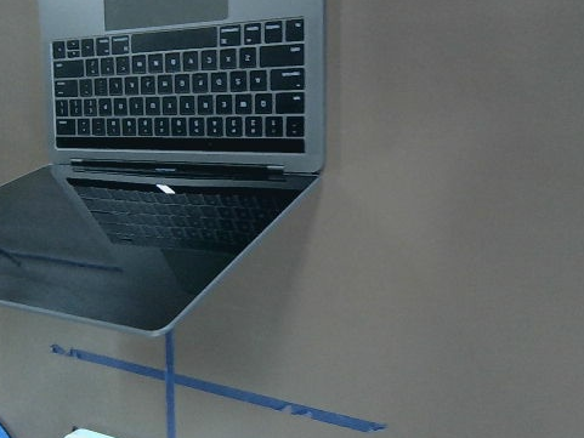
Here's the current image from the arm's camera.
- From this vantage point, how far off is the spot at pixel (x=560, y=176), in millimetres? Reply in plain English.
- From the lens, the spot at pixel (x=560, y=176) is about 369 mm away.
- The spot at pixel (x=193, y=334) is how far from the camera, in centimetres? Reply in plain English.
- The camera is separated from the spot at pixel (x=193, y=334) by 52.7 cm.
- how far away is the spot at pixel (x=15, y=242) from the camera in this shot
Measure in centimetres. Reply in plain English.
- Measured from the camera, the spot at pixel (x=15, y=242) is 39.6 cm away.
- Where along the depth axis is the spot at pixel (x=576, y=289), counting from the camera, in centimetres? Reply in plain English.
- The spot at pixel (x=576, y=289) lies at roughly 37.4 cm from the camera.
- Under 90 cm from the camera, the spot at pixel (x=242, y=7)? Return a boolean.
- True
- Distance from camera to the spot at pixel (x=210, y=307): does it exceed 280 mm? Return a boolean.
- True
